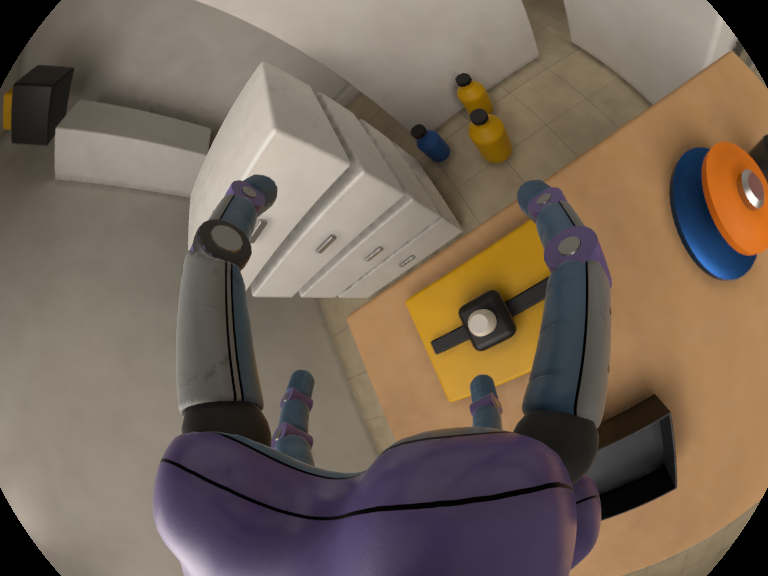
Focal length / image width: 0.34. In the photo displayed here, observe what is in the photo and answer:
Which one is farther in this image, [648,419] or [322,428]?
[322,428]

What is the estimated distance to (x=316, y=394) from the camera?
4.610 ft

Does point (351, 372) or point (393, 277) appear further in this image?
point (351, 372)

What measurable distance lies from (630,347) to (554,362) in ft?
0.963

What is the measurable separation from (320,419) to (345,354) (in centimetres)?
46.4

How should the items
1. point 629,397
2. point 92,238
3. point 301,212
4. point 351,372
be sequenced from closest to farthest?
point 629,397
point 301,212
point 92,238
point 351,372

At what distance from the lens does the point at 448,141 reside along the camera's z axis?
124.6 centimetres

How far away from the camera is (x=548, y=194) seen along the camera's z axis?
0.324ft

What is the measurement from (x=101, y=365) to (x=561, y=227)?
1.395 metres

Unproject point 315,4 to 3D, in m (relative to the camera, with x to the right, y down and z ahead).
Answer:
(-0.233, -0.966, 0.484)

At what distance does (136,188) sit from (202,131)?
1.846 feet

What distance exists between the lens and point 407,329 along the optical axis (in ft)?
1.279

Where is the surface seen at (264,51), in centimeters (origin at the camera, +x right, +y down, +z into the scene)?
(-80.2, -158.6, 110.3)

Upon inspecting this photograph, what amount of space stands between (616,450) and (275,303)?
5.423ft

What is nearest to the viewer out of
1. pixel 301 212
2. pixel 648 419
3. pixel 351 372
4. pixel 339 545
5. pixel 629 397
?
pixel 339 545

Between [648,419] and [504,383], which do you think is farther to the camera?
[504,383]

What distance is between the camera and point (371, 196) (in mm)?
707

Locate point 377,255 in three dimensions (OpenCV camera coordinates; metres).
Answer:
(-0.027, -0.133, 1.066)

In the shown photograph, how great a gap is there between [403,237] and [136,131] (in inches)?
63.17

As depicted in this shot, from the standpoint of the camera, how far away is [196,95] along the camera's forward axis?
113.4 centimetres

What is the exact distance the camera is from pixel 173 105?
1087mm

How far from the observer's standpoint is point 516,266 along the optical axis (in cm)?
27.7

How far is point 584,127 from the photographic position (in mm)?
805
